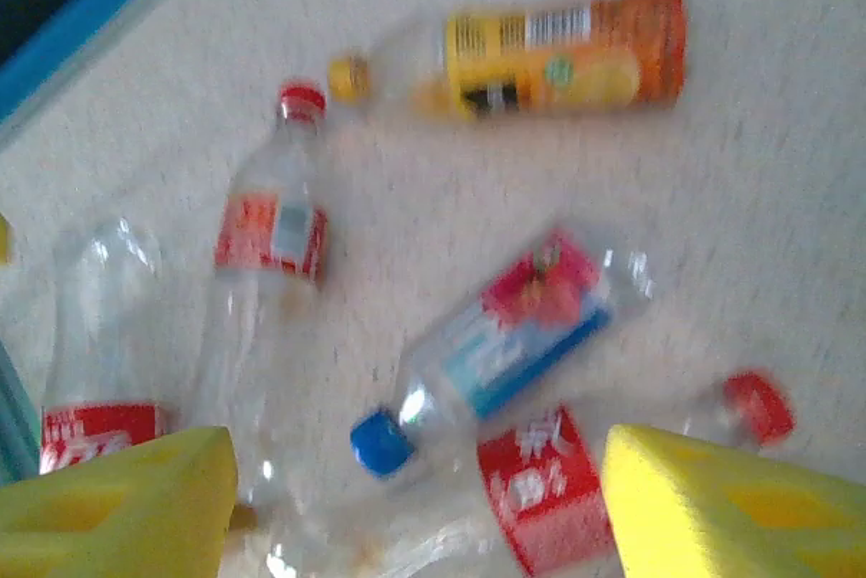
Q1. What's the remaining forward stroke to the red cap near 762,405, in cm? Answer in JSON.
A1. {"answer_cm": 11.1}

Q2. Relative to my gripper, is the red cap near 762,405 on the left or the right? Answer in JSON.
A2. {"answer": "right"}

